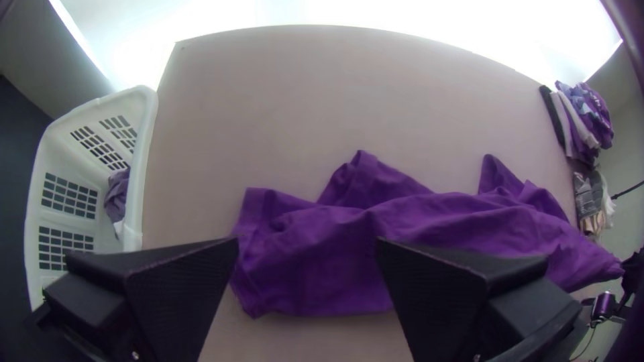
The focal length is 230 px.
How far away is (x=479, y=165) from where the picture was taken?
0.266 metres

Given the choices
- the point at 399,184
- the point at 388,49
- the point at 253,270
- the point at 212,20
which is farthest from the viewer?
the point at 212,20

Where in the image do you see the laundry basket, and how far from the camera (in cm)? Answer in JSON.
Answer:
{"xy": [138, 167], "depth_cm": 24.0}

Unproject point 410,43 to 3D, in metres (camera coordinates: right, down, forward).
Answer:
(0.187, -0.256, 0.327)

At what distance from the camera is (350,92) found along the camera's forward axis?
286 millimetres

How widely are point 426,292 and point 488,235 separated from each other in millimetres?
208

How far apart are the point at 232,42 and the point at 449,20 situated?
20.04 inches

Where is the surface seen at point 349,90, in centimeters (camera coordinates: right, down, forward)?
(5.8, -12.8, 28.8)

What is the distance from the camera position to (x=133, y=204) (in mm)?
224

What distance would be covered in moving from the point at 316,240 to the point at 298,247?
0.015m

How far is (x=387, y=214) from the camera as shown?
7.51 inches

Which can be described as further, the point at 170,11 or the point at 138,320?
the point at 170,11

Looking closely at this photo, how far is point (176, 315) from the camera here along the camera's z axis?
57mm

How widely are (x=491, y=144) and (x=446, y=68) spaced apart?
6.12 inches

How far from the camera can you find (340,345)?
0.203m

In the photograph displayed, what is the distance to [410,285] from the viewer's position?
0.240 feet

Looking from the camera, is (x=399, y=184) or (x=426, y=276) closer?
(x=426, y=276)

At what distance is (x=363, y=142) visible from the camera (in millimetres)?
266
